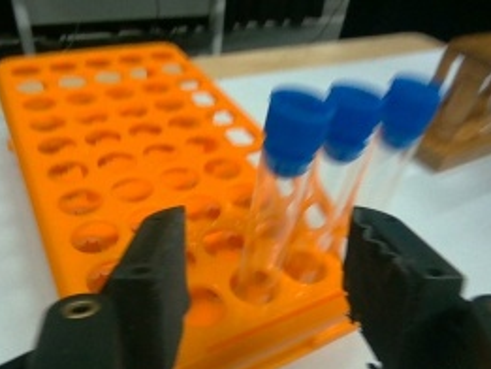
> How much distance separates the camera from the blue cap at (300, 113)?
approximately 9.8 centimeters
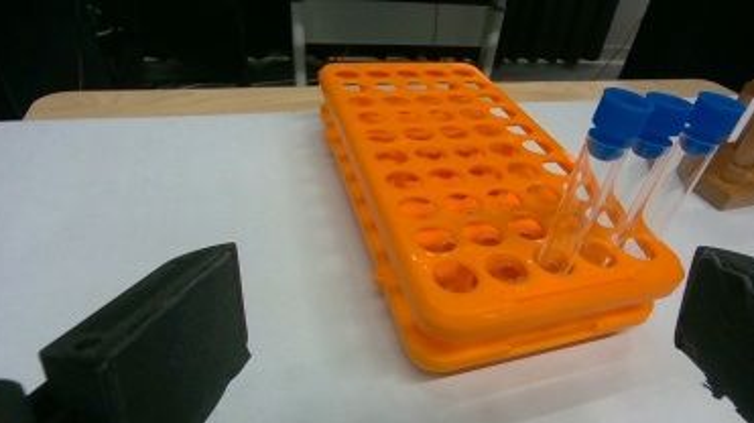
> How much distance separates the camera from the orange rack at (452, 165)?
approximately 23.5 centimeters
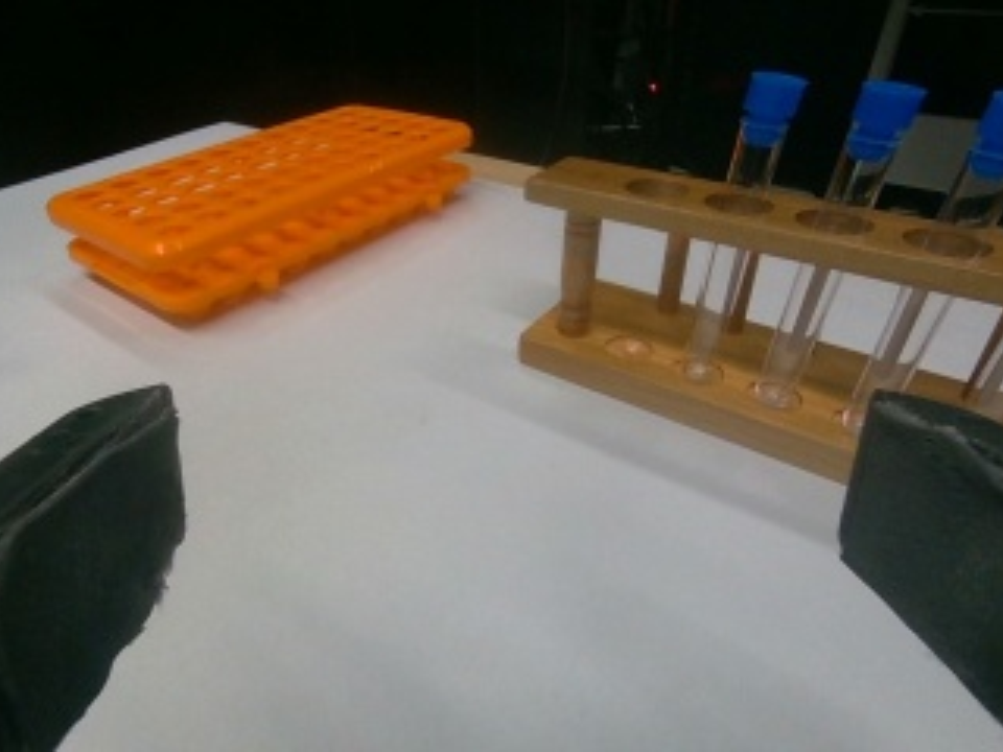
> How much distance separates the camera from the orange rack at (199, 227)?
approximately 33.7 centimeters
